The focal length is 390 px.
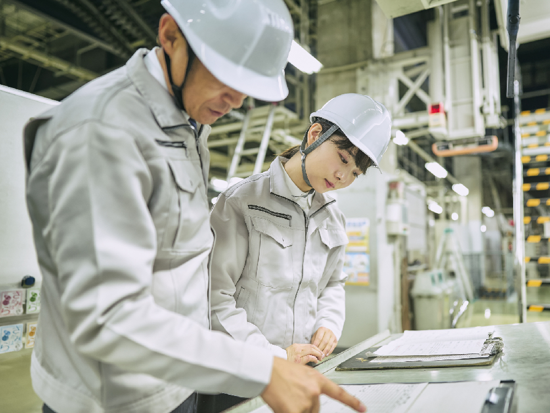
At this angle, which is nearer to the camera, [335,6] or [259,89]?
[259,89]

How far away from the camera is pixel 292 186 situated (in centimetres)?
166

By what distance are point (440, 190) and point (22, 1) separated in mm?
12784

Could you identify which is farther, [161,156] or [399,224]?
[399,224]

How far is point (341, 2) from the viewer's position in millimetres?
5996

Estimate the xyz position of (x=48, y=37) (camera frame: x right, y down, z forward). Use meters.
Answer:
(-4.21, -3.15, 7.20)

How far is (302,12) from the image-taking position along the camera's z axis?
629 centimetres

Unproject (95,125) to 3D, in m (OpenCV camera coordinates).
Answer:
(-0.35, -0.16, 0.76)

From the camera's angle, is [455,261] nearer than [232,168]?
No

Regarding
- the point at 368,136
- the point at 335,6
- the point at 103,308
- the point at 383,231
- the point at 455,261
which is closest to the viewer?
the point at 103,308

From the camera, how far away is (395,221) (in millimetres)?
5203

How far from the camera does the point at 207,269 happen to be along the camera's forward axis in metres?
1.09

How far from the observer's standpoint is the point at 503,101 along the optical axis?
11.5 meters

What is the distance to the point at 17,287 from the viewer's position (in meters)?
2.05

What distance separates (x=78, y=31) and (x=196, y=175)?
574cm

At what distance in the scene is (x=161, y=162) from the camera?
873 millimetres

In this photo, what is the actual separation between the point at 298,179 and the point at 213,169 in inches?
448

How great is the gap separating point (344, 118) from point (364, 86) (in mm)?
4611

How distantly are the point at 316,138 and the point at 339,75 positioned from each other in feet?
16.1

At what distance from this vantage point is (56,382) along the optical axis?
0.89m

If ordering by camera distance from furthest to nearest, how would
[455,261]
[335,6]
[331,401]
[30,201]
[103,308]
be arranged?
[455,261]
[335,6]
[331,401]
[30,201]
[103,308]

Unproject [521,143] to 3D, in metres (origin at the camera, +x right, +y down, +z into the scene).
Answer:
(3.23, -0.82, 5.06)

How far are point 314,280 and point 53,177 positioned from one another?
118cm
